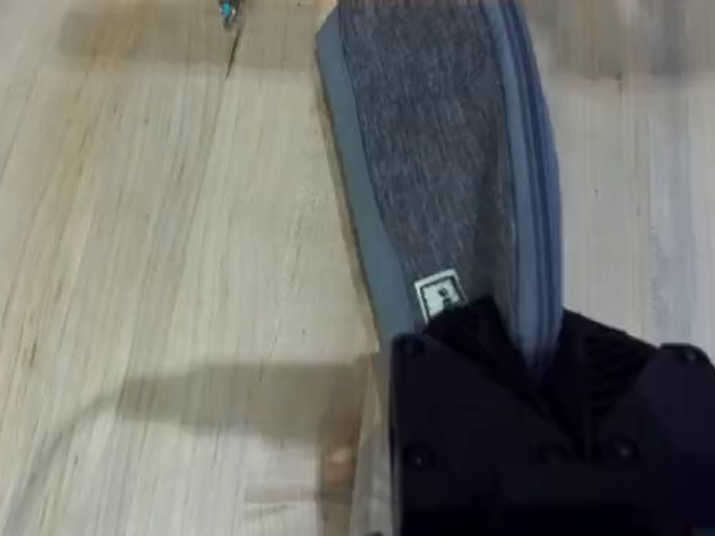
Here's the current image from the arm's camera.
camera proximity pixel [37, 39] vs pixel [145, 407]: pixel [145, 407]
pixel [90, 298] distance from lens: 250 millimetres
camera-to-pixel [161, 362] distance: 244 millimetres
pixel [67, 157] distance to camera: 268 millimetres
range to pixel [334, 453]: 237 millimetres
straight-line distance pixel [90, 298] to pixel [37, 39]: 141 millimetres
pixel [361, 447] depth value: 238 millimetres
